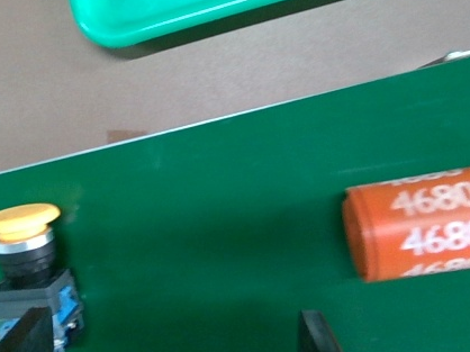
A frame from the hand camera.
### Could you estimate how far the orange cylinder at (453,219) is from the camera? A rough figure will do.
approximately 19 cm

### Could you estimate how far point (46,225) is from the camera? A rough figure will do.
approximately 23 cm

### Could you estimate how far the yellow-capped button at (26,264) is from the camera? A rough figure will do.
approximately 22 cm

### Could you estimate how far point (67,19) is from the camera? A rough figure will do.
approximately 30 cm

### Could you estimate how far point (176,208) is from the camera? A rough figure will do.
approximately 23 cm

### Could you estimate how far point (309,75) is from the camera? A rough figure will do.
approximately 29 cm

